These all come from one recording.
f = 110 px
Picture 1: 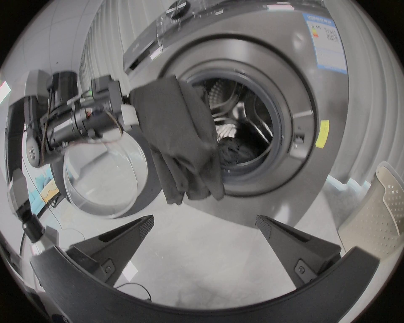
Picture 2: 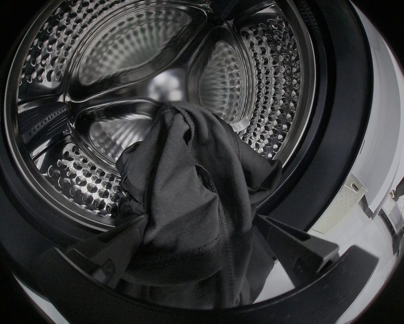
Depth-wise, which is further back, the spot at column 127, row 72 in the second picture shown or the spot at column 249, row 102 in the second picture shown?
the spot at column 249, row 102 in the second picture shown

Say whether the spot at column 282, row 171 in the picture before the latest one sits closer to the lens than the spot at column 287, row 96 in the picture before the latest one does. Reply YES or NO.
NO

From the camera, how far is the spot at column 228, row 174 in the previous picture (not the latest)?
14.4 inches

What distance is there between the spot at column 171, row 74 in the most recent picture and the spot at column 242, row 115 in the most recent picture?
9.4 inches

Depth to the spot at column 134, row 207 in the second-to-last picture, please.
14.7 inches

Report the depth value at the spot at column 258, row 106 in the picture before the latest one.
16.1 inches

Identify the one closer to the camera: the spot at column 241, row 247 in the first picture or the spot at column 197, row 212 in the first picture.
the spot at column 241, row 247 in the first picture

